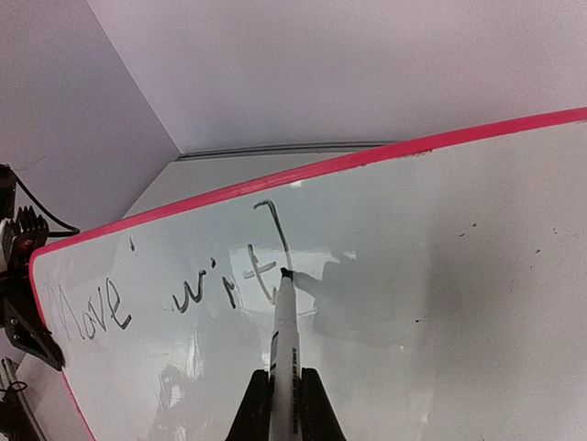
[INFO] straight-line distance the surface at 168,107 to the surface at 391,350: 84.6 cm
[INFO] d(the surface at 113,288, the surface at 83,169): 65.6 cm
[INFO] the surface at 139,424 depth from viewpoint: 18.0 cm
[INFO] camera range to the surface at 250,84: 61.9 cm
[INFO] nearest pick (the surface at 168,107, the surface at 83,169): the surface at 83,169
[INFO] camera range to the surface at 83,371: 19.5 cm
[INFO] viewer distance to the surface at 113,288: 17.2 cm
